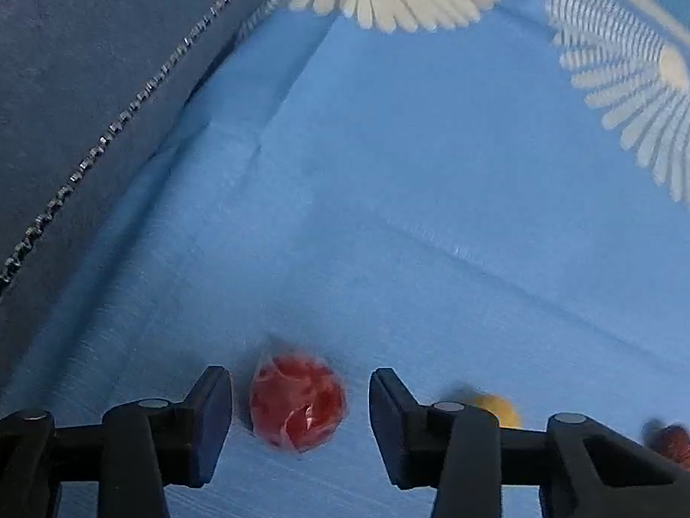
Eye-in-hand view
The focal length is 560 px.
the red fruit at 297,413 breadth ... 3.2 cm
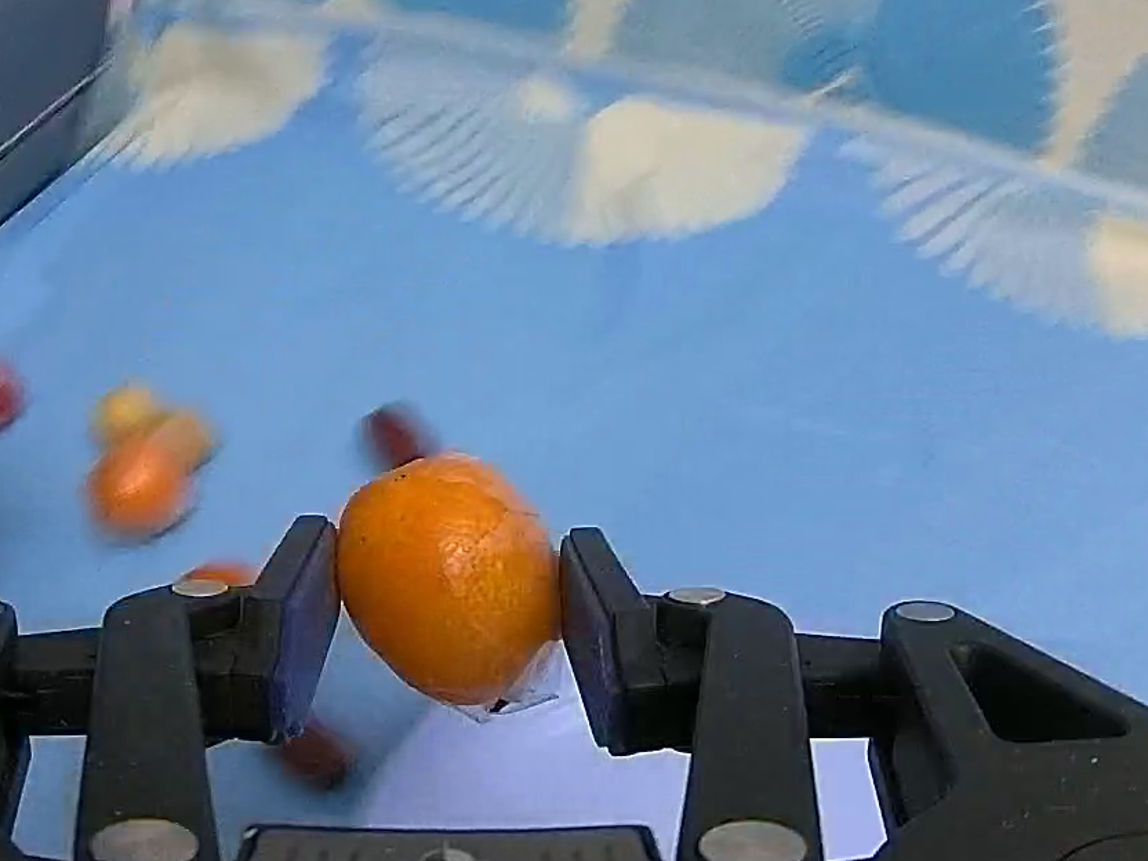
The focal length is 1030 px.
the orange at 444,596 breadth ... 3.4 cm
